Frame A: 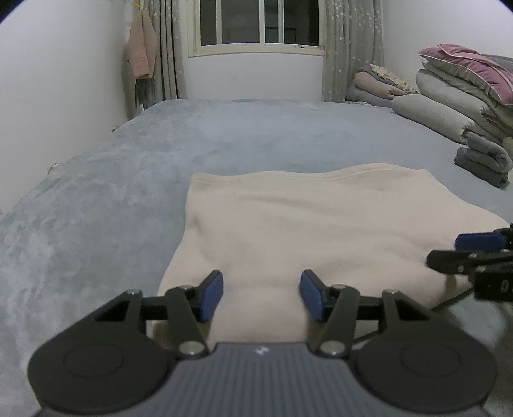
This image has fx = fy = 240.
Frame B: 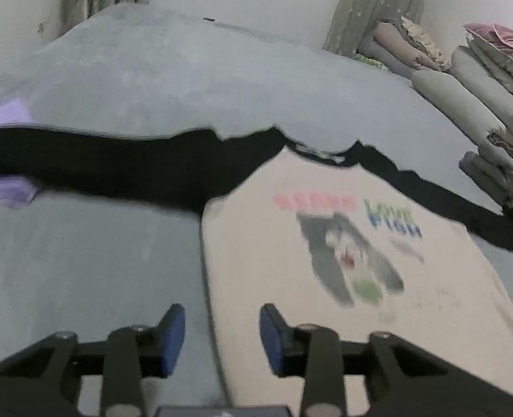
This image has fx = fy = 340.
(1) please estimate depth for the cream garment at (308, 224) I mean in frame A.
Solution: 20 cm
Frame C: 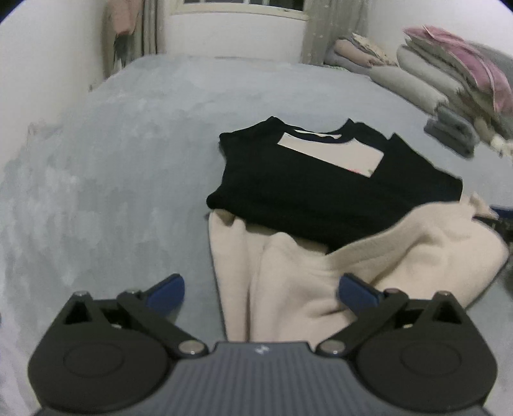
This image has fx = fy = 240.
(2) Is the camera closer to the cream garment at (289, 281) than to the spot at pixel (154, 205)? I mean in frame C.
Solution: Yes
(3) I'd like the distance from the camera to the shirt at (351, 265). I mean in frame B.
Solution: 31 cm
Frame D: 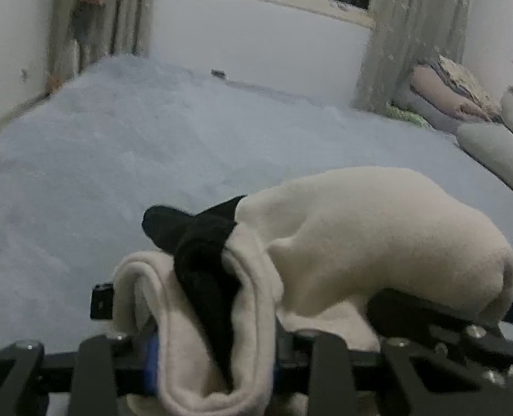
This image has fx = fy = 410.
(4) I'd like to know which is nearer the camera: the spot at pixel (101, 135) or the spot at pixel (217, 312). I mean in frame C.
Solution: The spot at pixel (217, 312)
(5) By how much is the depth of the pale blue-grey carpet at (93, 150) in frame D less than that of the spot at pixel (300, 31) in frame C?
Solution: 127 cm
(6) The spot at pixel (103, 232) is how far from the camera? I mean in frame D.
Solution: 43 cm
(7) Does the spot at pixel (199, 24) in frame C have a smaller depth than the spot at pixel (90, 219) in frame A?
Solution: No
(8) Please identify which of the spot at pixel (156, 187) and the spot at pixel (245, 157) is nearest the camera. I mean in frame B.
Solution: The spot at pixel (156, 187)
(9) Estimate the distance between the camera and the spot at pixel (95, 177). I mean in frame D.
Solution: 54 cm
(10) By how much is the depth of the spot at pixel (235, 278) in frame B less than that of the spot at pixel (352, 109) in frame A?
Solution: 78 cm
